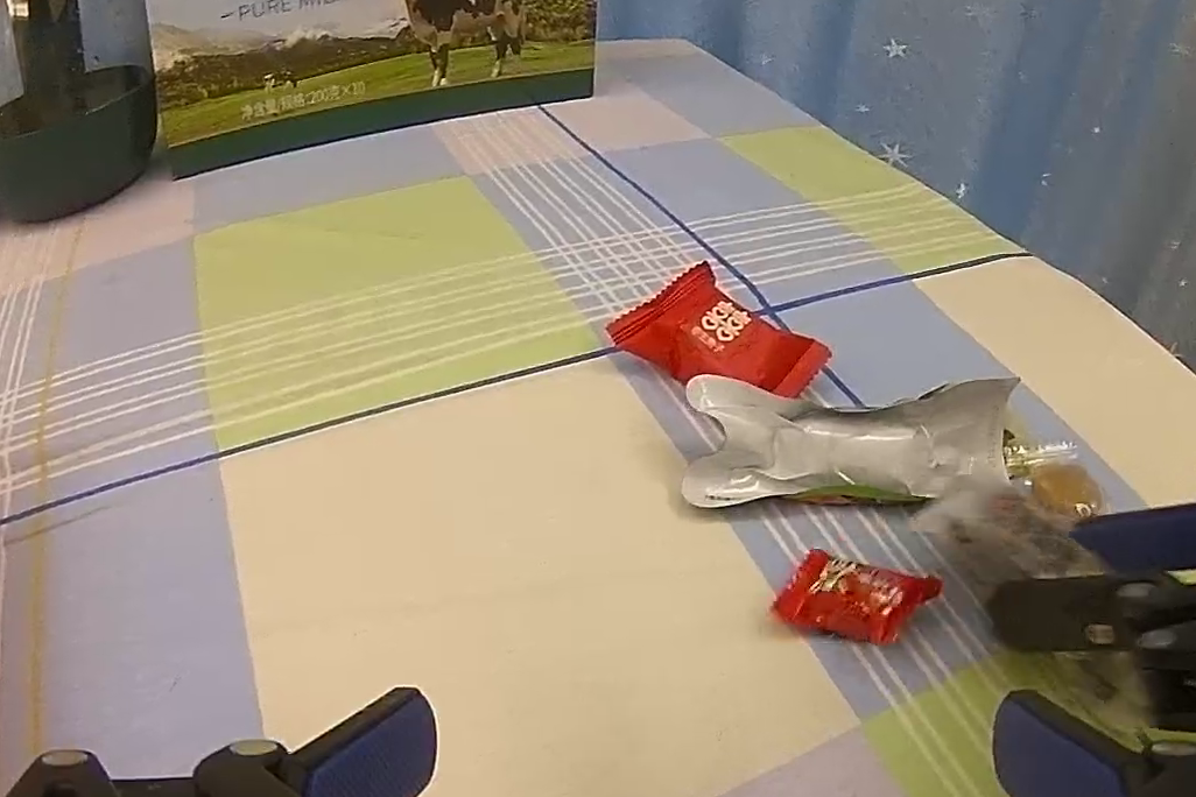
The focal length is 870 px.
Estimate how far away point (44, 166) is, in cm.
34.9
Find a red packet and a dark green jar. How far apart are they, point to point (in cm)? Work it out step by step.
Red packet: at (839, 597), depth ≈ 23.5 cm
Dark green jar: at (55, 82), depth ≈ 34.7 cm
Difference across the image ≈ 48.5 cm
Depth difference = 34.7 - 23.5 = 11.2 cm
Straight-line distance = √(difference across the image² + depth difference²) = √(48.5² + 11.2²) = 49.8 cm
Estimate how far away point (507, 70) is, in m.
0.484
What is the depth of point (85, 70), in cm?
35.8
